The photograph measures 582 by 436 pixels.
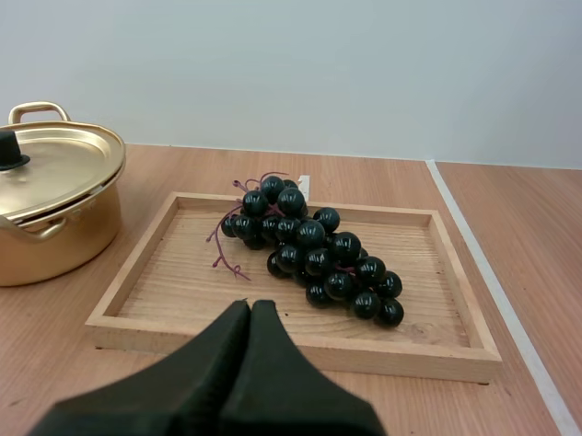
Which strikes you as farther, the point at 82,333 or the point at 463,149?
the point at 463,149

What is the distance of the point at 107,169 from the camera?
0.952 feet

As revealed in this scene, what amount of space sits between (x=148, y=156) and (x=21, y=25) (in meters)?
0.197

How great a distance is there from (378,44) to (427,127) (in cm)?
12.1

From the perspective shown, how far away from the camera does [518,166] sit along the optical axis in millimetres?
468

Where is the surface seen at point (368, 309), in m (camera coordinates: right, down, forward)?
(0.051, 0.060, 0.232)

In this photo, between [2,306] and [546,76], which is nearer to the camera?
[2,306]

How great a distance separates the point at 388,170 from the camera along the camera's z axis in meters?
0.452

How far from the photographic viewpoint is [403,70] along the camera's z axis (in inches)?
16.16

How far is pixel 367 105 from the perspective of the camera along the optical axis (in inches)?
17.25

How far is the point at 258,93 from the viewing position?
0.440m

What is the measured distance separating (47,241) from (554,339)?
37.4cm

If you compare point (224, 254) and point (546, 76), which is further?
point (546, 76)

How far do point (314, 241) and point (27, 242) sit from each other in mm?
198

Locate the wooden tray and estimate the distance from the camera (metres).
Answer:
[153, 264], 0.295 metres

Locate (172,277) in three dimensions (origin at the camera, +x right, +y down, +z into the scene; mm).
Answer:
(-94, 47, 284)

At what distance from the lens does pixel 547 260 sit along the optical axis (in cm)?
32.1

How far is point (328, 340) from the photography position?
8.81 inches
